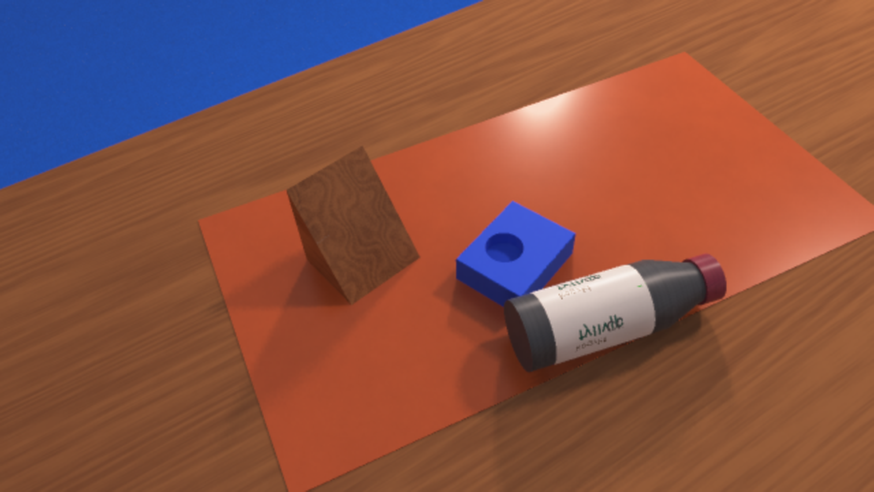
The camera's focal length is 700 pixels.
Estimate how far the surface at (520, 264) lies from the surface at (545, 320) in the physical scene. 6.3 cm.
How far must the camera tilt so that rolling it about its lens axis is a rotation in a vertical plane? 50°.
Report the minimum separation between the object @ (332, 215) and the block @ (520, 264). 3.1 cm.
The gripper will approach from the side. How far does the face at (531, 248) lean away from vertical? 90°.
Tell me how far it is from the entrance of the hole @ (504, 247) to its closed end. 1.1 cm.
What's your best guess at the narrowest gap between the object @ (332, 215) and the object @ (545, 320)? 8.2 cm.
